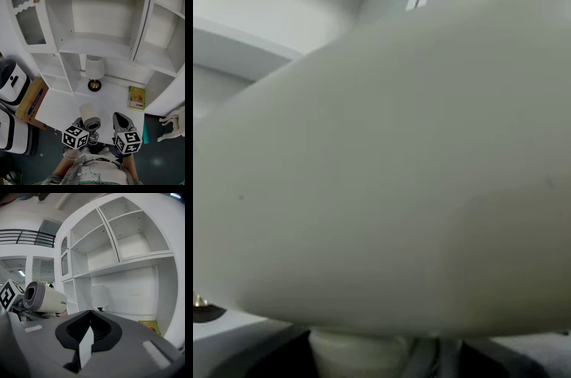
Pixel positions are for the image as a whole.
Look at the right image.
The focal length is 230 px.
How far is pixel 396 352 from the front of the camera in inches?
2.27

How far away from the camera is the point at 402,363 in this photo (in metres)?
0.058

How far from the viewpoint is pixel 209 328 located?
33.0cm

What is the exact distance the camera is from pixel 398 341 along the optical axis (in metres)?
0.058

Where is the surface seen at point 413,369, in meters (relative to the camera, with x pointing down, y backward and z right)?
(0.054, -0.058, 0.010)

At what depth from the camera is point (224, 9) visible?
0.351 metres

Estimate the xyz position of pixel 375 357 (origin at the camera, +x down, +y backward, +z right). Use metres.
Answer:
(0.049, -0.057, -0.002)

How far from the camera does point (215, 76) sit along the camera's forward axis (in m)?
0.393

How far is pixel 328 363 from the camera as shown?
0.199 ft

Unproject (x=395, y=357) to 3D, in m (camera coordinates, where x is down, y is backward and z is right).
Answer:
(0.049, -0.057, 0.004)

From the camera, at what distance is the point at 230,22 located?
36.7 centimetres

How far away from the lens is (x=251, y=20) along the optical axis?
38.9 cm
